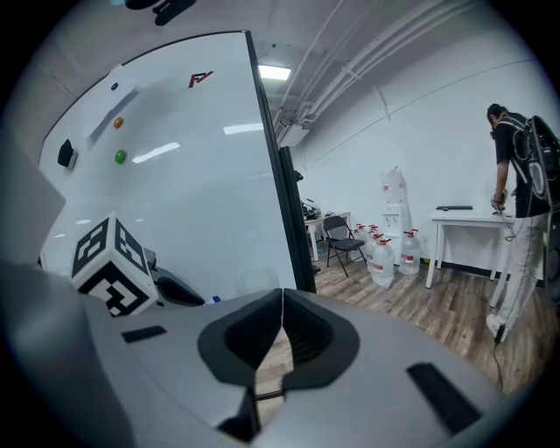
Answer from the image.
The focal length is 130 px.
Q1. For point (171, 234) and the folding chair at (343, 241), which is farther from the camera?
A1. The folding chair at (343, 241)

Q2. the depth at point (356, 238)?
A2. Roughly 206.6 centimetres

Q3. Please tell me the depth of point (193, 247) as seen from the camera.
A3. Roughly 21.8 centimetres

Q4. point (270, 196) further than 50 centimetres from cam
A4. No

